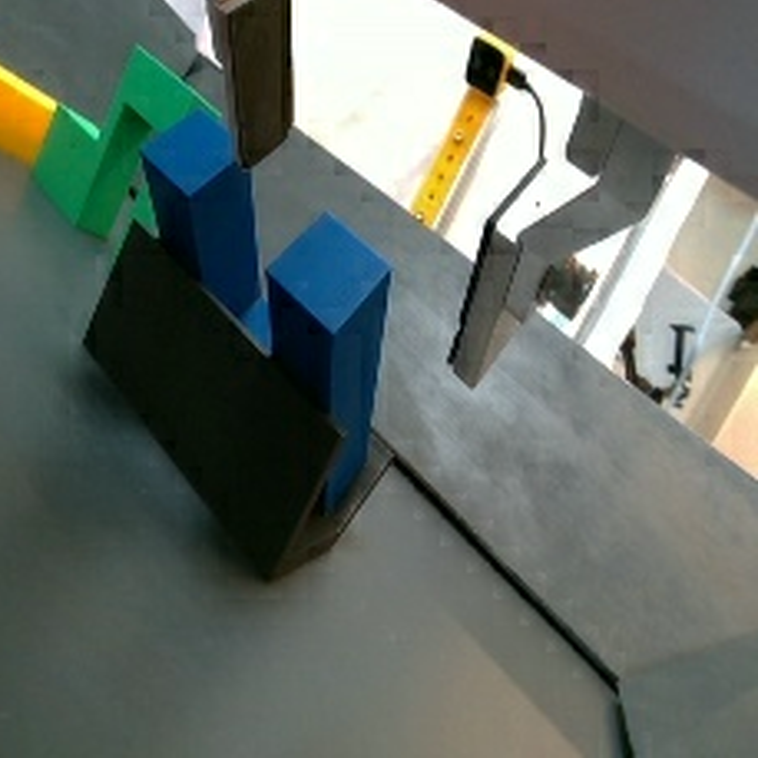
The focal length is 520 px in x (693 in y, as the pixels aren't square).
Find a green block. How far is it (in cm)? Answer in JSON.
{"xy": [87, 170], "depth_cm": 34.8}
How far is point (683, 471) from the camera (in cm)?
41.4
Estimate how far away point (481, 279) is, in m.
0.108
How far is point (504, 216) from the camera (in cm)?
10.3
